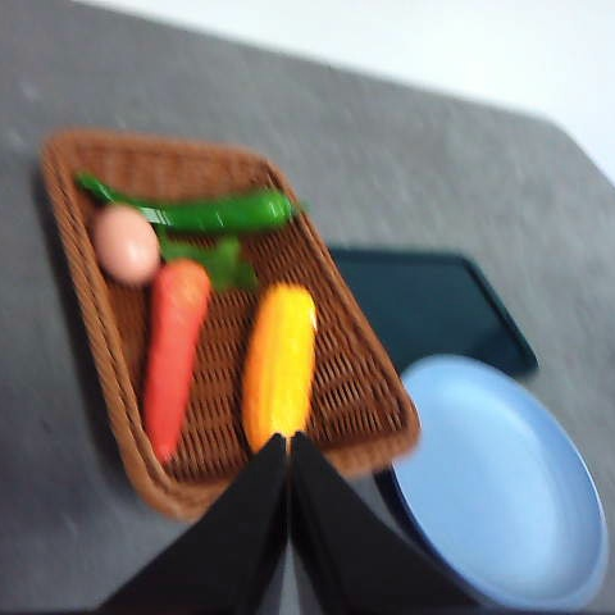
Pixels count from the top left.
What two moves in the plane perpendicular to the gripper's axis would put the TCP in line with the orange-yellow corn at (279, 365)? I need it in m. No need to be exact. 0.01 to the left / 0.10 down
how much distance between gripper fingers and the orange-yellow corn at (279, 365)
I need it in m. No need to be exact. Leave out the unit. 0.26
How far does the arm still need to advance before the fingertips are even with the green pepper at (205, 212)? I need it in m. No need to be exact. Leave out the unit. 0.35
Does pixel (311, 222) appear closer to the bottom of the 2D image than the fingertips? nope
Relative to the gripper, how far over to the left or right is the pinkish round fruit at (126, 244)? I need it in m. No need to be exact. 0.11 to the left
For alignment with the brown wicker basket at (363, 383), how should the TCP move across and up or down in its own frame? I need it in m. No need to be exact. 0.05 to the right / 0.12 down
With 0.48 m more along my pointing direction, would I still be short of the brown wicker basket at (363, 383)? nope
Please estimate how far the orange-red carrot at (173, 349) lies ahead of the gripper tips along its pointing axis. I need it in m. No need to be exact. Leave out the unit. 0.23
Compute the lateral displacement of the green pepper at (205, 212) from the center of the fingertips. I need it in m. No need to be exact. 0.07 to the left
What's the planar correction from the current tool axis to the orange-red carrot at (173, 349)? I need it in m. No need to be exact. 0.07 to the left / 0.08 down
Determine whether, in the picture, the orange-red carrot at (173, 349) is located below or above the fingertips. above
